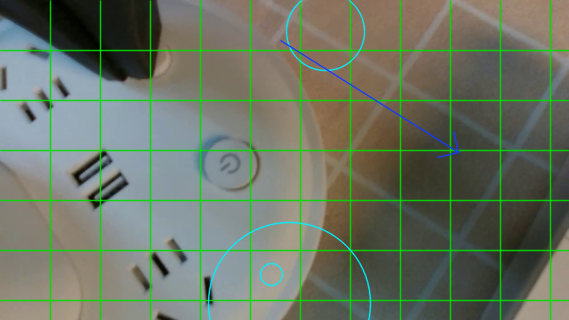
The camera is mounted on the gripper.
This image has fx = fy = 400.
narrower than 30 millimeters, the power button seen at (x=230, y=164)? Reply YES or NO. YES
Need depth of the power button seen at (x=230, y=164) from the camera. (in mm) 112
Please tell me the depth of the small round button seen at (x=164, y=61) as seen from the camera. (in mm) 121
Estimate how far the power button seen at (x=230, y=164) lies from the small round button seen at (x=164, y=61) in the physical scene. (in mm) 38
